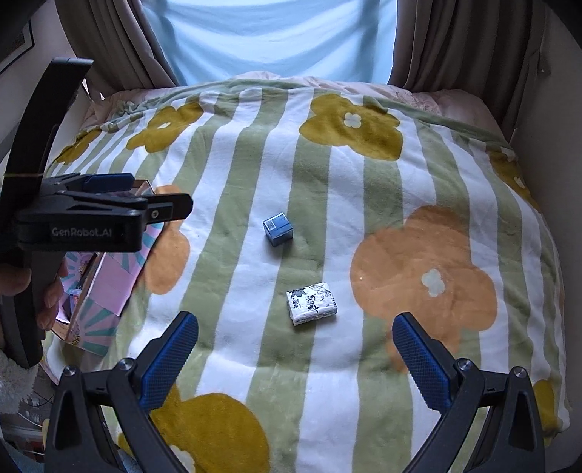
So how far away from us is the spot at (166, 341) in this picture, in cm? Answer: About 8.1 centimetres from the camera.
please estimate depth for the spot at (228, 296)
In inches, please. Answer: The spot at (228, 296) sits about 12.9 inches away.
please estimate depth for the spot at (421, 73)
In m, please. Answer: Roughly 0.548 metres from the viewpoint.
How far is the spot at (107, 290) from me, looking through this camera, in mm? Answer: Roughly 271 millimetres.
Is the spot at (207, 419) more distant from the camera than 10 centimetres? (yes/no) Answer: yes
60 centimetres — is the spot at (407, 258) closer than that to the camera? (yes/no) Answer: yes
